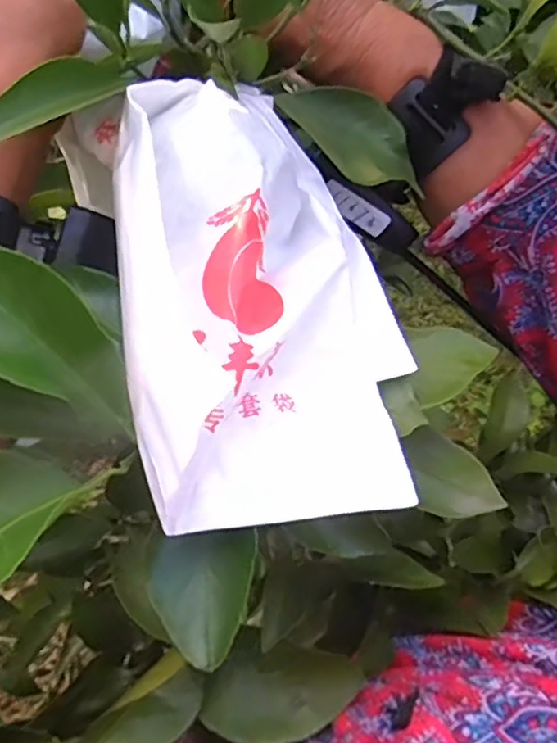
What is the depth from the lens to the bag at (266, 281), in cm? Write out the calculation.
Edges: (240, 85), (292, 522)
Actual size parallel to the image plane: about 15.4 cm
Size in pixels = sqrt((292 - 240)^2 + (522 - 85)^2) = 440 px
Focal length: about 630 px
Depth = focal length * actual size / size in pixels = 630 * 15.4 / 440 = 22.1 cm
